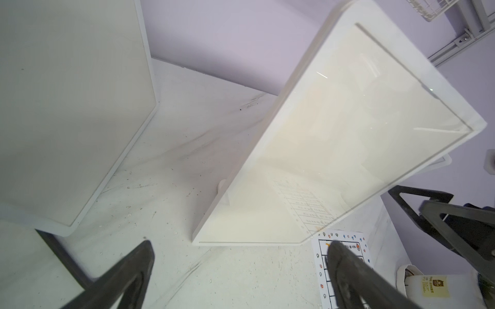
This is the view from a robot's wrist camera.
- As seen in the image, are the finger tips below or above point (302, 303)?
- above
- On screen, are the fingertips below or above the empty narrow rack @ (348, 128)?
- below
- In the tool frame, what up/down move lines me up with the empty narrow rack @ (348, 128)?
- up by 0.036 metres
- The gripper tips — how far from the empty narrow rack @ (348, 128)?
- ~0.130 metres
